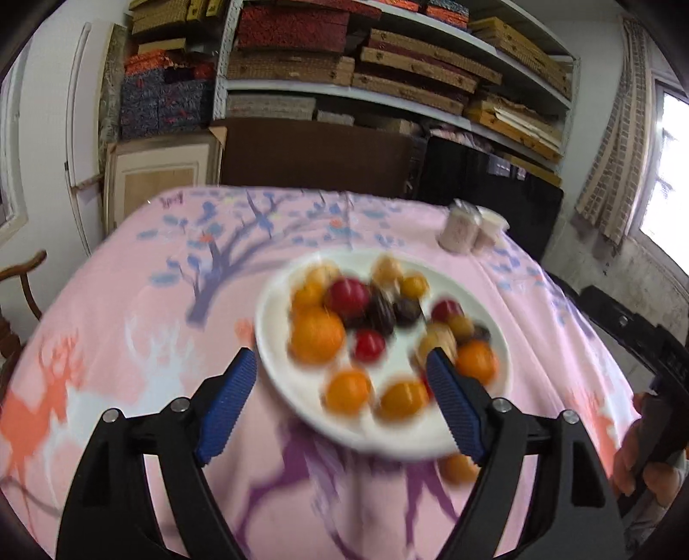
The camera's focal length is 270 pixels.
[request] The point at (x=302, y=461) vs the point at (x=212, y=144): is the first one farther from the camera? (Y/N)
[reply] N
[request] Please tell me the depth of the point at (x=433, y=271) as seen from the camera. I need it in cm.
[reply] 33.6 centimeters
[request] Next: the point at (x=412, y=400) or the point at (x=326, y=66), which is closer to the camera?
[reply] the point at (x=412, y=400)
